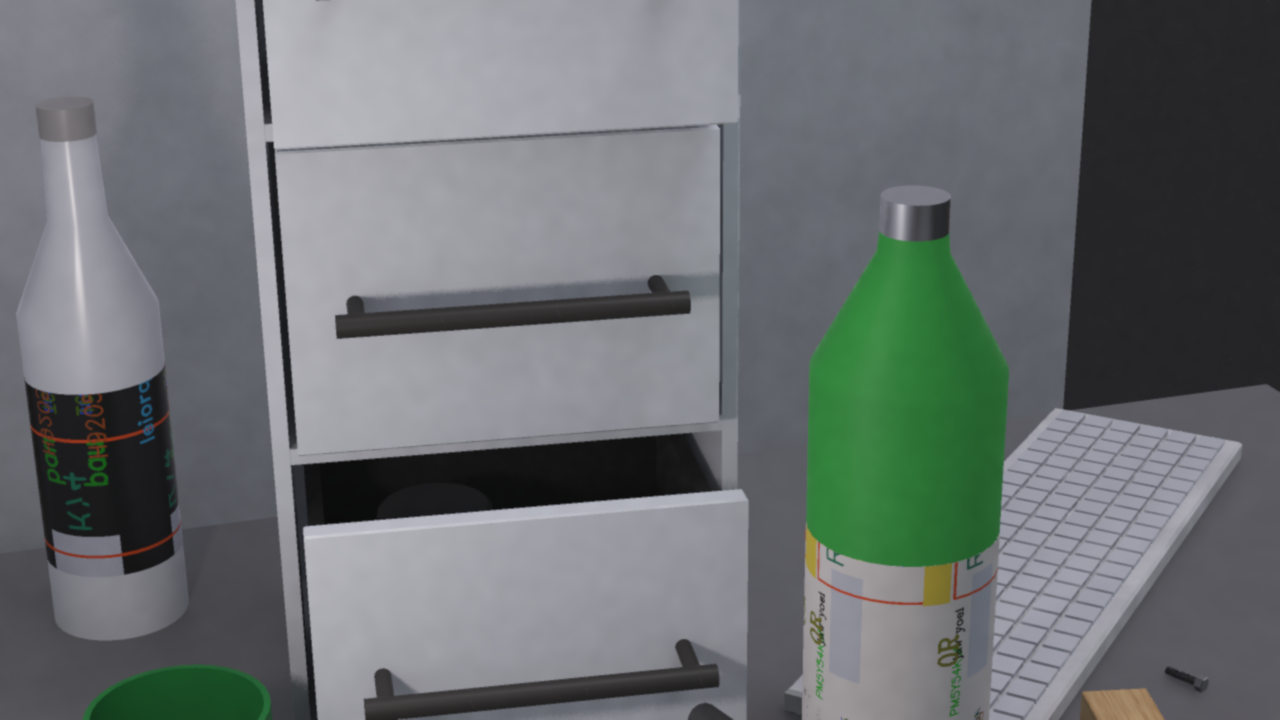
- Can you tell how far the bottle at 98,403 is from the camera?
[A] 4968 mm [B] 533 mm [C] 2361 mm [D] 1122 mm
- [D]
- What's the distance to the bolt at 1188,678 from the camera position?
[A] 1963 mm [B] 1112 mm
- [B]
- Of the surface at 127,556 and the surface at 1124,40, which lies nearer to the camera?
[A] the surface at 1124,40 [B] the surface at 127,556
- [B]
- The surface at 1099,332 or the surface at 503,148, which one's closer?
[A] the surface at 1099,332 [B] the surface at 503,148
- [B]
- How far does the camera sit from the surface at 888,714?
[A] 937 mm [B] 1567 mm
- [A]
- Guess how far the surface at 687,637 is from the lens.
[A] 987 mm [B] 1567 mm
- [A]
